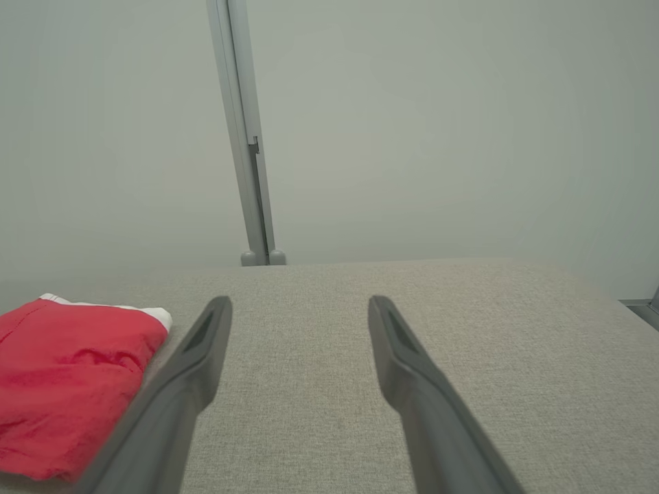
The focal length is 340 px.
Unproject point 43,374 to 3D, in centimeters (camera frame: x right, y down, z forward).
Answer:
(-21.8, 9.7, 22.6)

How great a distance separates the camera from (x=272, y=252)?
83.1 centimetres

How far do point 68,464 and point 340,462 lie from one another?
177mm

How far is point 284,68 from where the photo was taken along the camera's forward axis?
65.6 cm

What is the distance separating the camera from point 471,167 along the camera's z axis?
746mm

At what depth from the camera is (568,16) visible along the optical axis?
629 millimetres

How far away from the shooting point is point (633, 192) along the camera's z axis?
770 mm

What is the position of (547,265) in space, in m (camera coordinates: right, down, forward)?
(0.300, 0.026, 0.498)

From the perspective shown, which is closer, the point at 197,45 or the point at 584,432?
the point at 584,432

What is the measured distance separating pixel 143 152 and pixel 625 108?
0.964m

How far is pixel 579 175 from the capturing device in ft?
2.473

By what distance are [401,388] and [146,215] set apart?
83.8cm

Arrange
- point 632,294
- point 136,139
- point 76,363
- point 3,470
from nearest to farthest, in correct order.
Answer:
1. point 3,470
2. point 76,363
3. point 136,139
4. point 632,294

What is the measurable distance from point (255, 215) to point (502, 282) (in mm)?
540

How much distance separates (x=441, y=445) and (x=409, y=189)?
2.409 ft

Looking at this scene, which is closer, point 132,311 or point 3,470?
point 3,470

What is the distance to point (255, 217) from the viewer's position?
0.795 m

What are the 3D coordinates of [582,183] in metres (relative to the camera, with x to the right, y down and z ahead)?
(0.523, -0.131, 0.762)

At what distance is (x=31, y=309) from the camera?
11.64 inches

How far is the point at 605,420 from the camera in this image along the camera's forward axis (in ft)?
0.837

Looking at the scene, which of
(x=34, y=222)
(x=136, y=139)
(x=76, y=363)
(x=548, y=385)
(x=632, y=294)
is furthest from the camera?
(x=632, y=294)

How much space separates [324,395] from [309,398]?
0.012 m

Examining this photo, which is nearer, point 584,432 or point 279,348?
point 584,432
